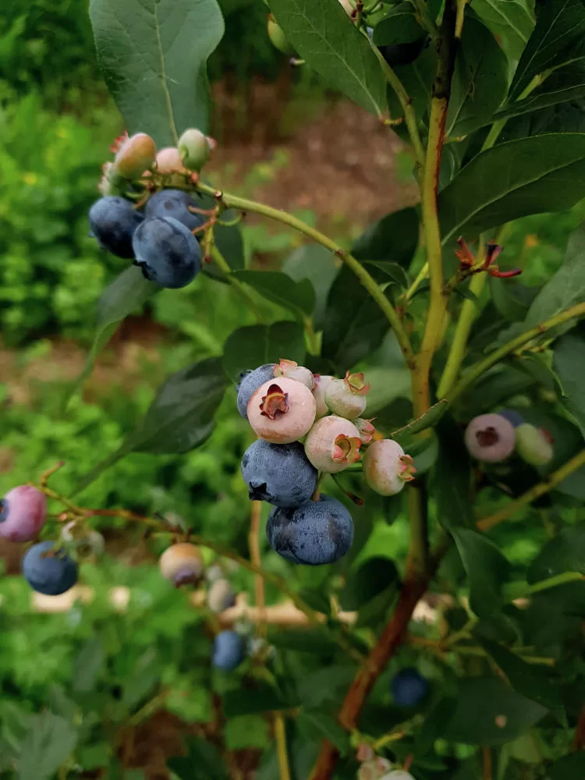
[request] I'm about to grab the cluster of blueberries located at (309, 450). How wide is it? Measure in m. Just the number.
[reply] 0.034
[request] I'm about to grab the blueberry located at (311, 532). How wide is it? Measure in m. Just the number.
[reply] 0.015
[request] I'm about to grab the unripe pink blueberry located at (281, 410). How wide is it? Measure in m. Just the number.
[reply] 0.011
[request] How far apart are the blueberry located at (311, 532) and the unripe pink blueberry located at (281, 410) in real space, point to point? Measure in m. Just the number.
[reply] 0.025
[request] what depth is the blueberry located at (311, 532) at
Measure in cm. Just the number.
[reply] 15.0
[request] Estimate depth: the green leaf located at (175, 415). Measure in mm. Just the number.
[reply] 215
